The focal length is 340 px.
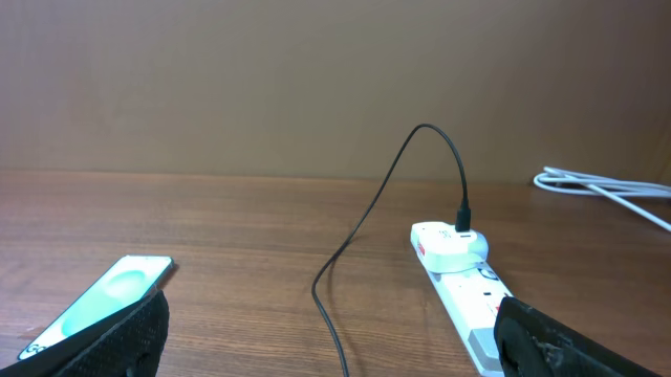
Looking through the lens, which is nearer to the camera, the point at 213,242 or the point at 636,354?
the point at 636,354

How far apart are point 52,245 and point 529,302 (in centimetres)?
58.6

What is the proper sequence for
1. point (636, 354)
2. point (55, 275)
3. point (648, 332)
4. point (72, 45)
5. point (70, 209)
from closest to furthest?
point (636, 354) → point (648, 332) → point (55, 275) → point (70, 209) → point (72, 45)

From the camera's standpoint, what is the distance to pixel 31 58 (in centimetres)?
60.1

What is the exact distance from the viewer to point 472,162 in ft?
2.033

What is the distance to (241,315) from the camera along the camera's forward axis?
33.9cm

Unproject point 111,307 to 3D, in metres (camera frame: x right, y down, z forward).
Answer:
(-0.222, 0.121, 0.339)

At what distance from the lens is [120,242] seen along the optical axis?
1.486 feet

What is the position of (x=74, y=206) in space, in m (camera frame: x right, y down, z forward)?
(-0.415, 0.031, 0.543)

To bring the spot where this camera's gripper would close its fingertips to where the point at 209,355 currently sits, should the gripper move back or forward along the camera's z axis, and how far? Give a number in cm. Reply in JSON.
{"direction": "forward", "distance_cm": 20.2}

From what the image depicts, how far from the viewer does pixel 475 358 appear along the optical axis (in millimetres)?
287

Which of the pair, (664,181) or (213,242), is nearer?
(213,242)

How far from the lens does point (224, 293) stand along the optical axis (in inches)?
14.42

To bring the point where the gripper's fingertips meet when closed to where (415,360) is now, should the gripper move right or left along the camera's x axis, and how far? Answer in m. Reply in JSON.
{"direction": "right", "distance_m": 0.072}

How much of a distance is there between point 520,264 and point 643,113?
0.378 metres

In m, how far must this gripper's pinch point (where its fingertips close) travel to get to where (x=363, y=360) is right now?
0.230

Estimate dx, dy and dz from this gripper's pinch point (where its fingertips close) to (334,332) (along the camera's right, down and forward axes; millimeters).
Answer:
(3, 102, 224)

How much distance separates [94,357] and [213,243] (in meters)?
0.401

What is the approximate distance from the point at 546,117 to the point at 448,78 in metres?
0.184

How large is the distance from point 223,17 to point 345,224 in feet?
1.263

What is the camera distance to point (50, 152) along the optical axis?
0.682 m

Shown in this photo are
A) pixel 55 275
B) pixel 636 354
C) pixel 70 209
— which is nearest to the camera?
pixel 636 354

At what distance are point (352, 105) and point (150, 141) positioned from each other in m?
0.396

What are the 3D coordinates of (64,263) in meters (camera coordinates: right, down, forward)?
(-0.327, 0.093, 0.412)

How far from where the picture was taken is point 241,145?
25.31 inches

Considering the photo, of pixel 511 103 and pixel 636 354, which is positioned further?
pixel 511 103

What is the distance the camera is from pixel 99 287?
363mm
